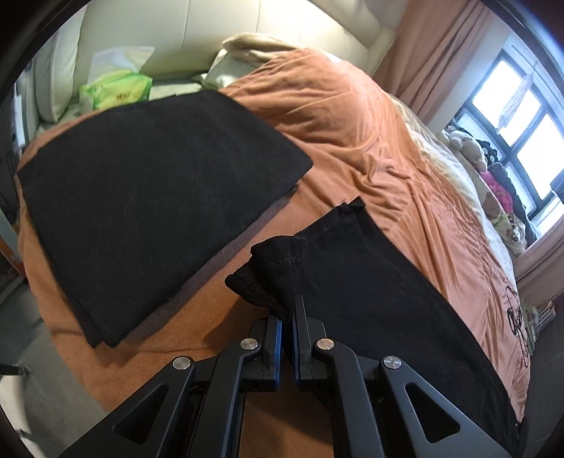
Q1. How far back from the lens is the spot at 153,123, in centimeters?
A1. 17.9 centimeters

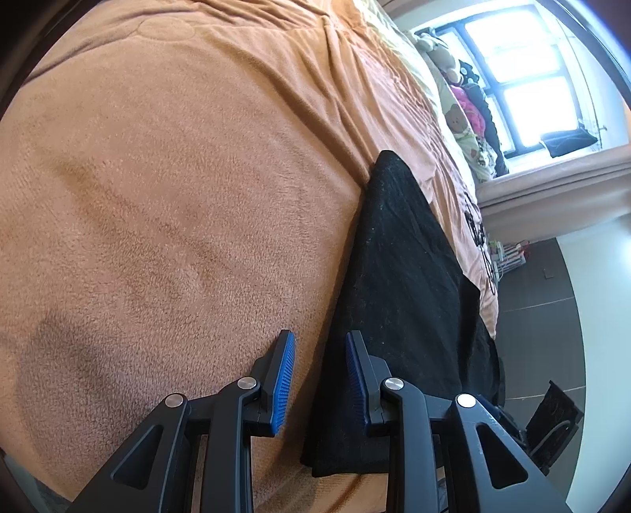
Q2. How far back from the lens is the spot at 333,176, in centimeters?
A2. 16.7 centimeters

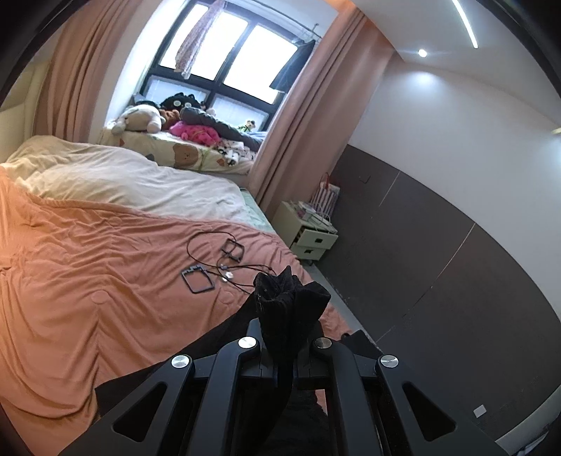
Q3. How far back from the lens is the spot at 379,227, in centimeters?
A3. 151.3 centimeters

